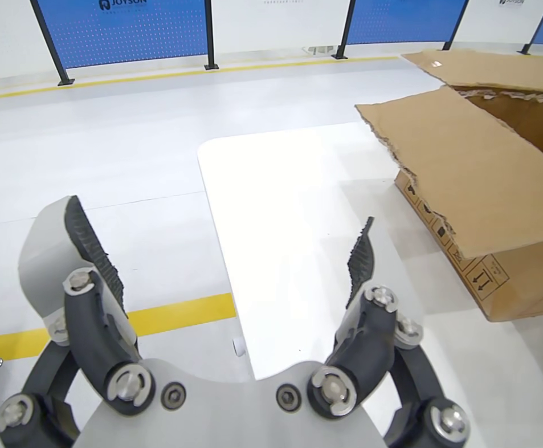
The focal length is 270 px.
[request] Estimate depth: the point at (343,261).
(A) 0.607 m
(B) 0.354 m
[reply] B
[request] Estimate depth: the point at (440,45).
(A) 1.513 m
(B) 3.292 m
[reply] B
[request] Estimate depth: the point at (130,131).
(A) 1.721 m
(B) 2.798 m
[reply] A
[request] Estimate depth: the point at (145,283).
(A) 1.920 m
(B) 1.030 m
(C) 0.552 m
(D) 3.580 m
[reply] B
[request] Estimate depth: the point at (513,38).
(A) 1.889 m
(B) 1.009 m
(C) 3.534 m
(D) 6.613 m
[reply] C
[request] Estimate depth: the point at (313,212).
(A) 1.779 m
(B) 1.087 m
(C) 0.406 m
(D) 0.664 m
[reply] C
